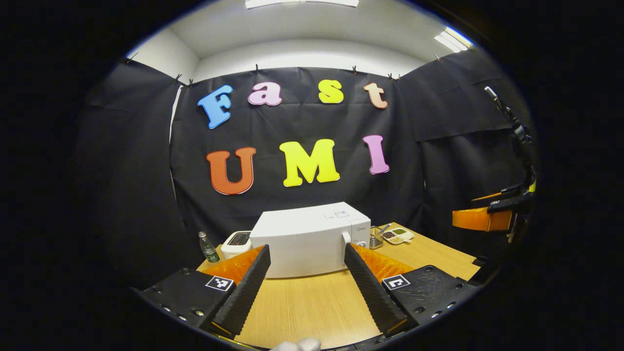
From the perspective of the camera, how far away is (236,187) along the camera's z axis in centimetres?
83.5

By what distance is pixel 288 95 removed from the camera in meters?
0.910

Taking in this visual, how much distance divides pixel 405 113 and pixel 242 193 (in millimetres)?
1337

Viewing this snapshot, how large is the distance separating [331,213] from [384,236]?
36.8 centimetres

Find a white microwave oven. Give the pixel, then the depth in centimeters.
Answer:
(307, 239), 44.4 centimeters

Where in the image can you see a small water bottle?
(208,247)

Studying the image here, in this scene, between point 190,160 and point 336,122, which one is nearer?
point 190,160

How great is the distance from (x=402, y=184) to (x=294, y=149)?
0.781 m

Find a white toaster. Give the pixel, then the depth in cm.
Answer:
(235, 243), 51.7 cm

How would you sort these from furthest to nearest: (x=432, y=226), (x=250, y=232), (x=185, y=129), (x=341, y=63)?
(x=341, y=63), (x=432, y=226), (x=185, y=129), (x=250, y=232)

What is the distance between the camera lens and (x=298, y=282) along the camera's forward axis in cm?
44.0

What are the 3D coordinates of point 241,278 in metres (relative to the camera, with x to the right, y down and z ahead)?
(-0.048, 0.080, 0.078)

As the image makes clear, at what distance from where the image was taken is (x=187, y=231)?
69.9 centimetres

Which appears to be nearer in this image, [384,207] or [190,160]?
[190,160]

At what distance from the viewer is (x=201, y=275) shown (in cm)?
6.3

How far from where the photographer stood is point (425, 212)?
908 mm

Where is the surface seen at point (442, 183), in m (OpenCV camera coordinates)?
(0.920, 0.045, 0.801)

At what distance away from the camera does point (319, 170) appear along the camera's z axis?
95.6 centimetres

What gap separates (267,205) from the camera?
87.8 cm

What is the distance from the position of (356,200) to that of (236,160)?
0.802 metres
